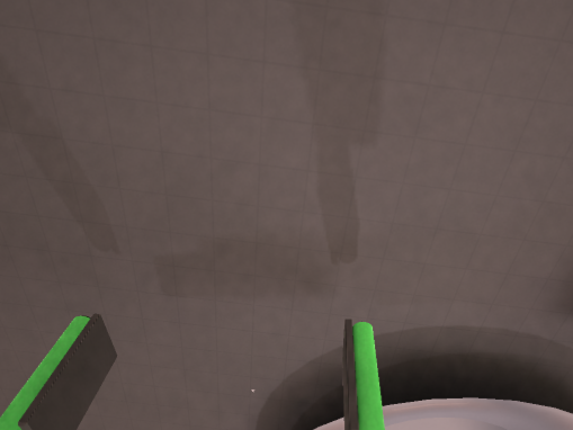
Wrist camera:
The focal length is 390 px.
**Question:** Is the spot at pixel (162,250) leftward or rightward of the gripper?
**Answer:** Left.

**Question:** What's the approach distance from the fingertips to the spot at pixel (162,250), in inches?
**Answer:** 1.0 inches.

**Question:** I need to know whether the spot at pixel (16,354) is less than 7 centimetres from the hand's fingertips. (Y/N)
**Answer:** N.

